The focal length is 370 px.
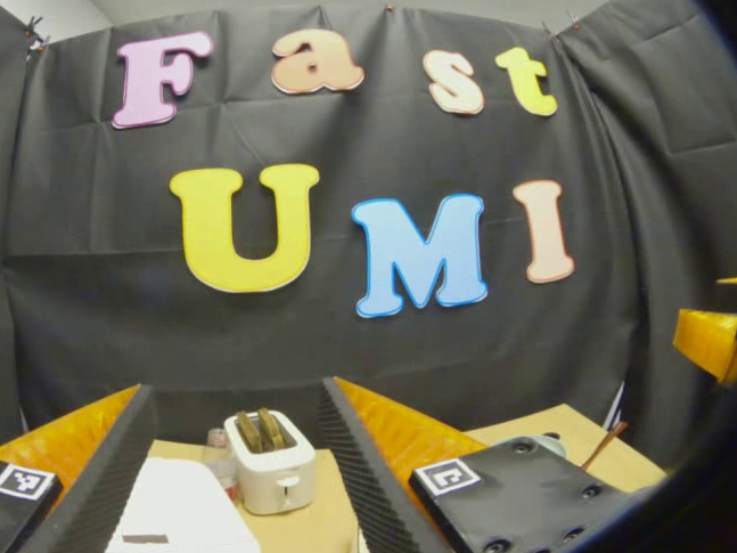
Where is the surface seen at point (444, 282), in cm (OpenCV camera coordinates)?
(19.6, 2.0, 91.4)

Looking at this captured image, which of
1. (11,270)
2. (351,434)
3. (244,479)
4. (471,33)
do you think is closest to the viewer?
(351,434)

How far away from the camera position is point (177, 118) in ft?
2.50

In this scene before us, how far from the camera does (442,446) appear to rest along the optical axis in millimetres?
106

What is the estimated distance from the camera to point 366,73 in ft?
2.85

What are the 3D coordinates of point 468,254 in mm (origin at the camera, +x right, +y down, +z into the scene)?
(264, -54, 924)

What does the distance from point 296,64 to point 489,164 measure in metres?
0.62

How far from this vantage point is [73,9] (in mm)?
1176

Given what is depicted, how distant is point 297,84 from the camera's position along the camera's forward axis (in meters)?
0.83

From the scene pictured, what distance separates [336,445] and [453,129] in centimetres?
97.0

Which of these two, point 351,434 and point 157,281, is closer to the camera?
point 351,434

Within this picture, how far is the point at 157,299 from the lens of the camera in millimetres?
762

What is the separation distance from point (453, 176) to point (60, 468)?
97.3 centimetres

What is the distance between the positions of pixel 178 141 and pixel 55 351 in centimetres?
73.9

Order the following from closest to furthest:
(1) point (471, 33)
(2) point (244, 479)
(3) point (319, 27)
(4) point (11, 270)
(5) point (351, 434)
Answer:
(5) point (351, 434) → (2) point (244, 479) → (4) point (11, 270) → (3) point (319, 27) → (1) point (471, 33)

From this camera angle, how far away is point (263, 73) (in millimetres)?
817

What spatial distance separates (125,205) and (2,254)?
436 millimetres

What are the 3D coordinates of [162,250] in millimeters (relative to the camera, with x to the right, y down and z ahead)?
(-486, -64, 761)

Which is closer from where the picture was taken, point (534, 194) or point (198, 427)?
point (198, 427)

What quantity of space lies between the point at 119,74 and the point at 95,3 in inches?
86.04

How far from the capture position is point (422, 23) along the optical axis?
924 mm

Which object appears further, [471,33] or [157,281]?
[471,33]

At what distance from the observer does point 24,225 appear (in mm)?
642
